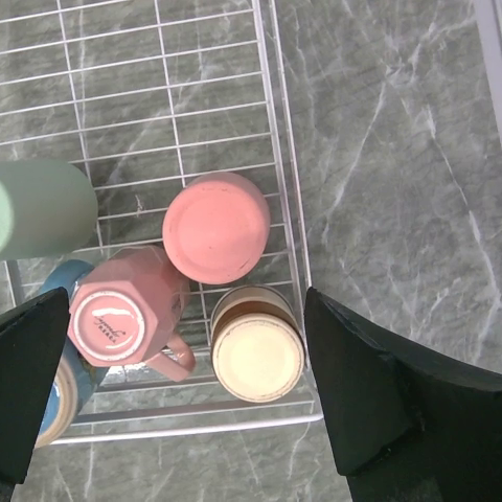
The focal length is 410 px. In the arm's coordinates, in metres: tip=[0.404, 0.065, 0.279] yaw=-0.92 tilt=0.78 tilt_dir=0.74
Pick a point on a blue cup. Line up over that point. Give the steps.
Blue cup: at (77, 379)
Spot straight below the gripper: (203, 266)
Error right in the image ≈ -0.088 m
Error up in the image ≈ -0.083 m
Image right, in the arm's axes = (cos(yaw), sin(yaw)) = (cos(-0.92), sin(-0.92)) = (0.606, -0.796)
Image up, in the arm's axes = (-sin(yaw), cos(yaw)) = (0.796, 0.606)
Move = error right * image right + error up * image up = -0.088 * (0.606, -0.796) + (-0.083) * (0.796, 0.606) = (-0.119, 0.020) m
New position = tip + move = (0.404, 0.065) + (-0.119, 0.020) = (0.285, 0.085) m
Distance to move = sqrt((-0.119)^2 + 0.020^2) = 0.121 m
Already lined up (within 0.02 m)? 0.121 >= 0.02, so no
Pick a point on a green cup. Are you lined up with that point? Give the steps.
Green cup: at (17, 209)
Spot straight below the gripper: (203, 266)
Error right in the image ≈ -0.115 m
Error up in the image ≈ 0.032 m
Image right, in the arm's axes = (cos(yaw), sin(yaw)) = (cos(-0.92), sin(-0.92)) = (0.606, -0.796)
Image up, in the arm's axes = (-sin(yaw), cos(yaw)) = (0.796, 0.606)
Move = error right * image right + error up * image up = -0.115 * (0.606, -0.796) + 0.032 * (0.796, 0.606) = (-0.044, 0.111) m
New position = tip + move = (0.404, 0.065) + (-0.044, 0.111) = (0.360, 0.176) m
Distance to move = sqrt((-0.044)^2 + 0.111^2) = 0.119 m
Lined up (within 0.02 m)? 0.119 >= 0.02, so no
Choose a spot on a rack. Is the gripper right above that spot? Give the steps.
Rack: at (156, 94)
Spot straight below the gripper: (203, 266)
Error right in the image ≈ -0.062 m
Error up in the image ≈ 0.144 m
Image right, in the arm's axes = (cos(yaw), sin(yaw)) = (cos(-0.92), sin(-0.92)) = (0.606, -0.796)
Image up, in the arm's axes = (-sin(yaw), cos(yaw)) = (0.796, 0.606)
Move = error right * image right + error up * image up = -0.062 * (0.606, -0.796) + 0.144 * (0.796, 0.606) = (0.077, 0.137) m
New position = tip + move = (0.404, 0.065) + (0.077, 0.137) = (0.481, 0.202) m
Distance to move = sqrt(0.077^2 + 0.137^2) = 0.157 m
Lined up (within 0.02 m)? 0.157 >= 0.02, so no
